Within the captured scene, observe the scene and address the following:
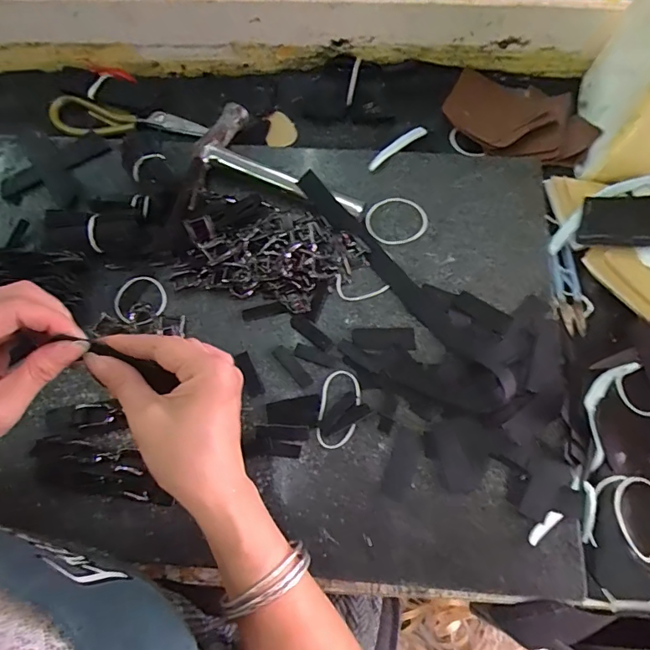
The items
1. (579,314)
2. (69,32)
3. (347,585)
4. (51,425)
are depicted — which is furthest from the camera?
(69,32)

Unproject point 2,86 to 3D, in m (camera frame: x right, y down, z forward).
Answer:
(-0.425, -0.313, 0.626)

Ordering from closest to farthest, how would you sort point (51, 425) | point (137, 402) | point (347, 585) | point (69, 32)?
point (137, 402), point (347, 585), point (51, 425), point (69, 32)

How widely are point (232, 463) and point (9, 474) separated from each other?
223 millimetres

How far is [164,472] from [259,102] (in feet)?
1.40

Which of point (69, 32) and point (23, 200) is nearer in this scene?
point (23, 200)

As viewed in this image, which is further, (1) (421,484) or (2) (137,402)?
(1) (421,484)

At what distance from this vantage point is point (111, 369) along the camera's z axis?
0.987 ft

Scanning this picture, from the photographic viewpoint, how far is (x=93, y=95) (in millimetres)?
553

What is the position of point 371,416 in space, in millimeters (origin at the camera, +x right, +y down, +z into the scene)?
(39, 76, 395)

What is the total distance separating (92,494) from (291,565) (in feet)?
0.61

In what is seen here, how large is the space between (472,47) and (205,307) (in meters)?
0.39

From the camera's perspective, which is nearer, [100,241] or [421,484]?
[421,484]

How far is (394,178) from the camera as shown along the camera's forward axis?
47.8 centimetres

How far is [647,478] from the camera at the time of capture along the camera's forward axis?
0.38 m

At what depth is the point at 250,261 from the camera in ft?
1.43

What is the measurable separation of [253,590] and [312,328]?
21.4 centimetres

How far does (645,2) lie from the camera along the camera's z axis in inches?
17.24

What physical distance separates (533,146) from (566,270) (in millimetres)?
140

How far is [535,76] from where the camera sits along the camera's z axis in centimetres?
53.5

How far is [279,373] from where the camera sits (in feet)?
1.35

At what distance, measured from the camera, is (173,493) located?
0.910 ft

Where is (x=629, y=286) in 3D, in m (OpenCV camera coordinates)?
(0.275, -0.035, 0.430)
